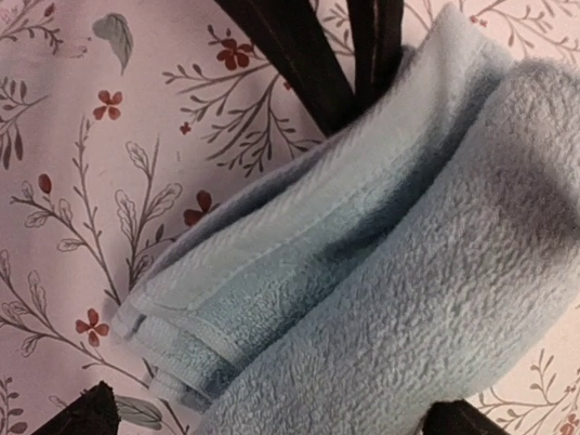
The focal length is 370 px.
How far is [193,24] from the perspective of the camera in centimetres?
12.1

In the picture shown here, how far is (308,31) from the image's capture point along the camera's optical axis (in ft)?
0.257

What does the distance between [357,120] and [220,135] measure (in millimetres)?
50

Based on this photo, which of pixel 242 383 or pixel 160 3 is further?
pixel 160 3

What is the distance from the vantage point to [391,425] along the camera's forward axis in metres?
0.072

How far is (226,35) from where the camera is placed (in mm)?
122

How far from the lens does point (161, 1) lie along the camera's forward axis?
119 millimetres

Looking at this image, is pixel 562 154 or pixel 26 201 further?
pixel 26 201

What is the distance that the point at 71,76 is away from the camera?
0.386ft

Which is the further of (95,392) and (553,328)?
(553,328)

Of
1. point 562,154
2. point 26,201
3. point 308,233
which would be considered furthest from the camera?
point 26,201

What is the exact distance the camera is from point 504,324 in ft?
0.223

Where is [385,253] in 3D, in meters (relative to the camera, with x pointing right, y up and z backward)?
(0.022, -0.008, -0.084)

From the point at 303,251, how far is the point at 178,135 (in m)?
0.061

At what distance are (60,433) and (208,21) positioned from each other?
0.448ft

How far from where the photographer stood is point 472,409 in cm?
7.6

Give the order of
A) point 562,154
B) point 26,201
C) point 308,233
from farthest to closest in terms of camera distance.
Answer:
point 26,201, point 308,233, point 562,154

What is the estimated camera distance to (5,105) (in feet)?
0.379

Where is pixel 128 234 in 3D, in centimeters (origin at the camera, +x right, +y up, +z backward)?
(-5.7, -0.6, -12.1)

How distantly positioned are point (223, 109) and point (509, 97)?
0.294ft

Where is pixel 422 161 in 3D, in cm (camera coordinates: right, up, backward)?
(3.6, 1.5, -9.5)

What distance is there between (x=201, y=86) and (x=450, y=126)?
0.083 metres
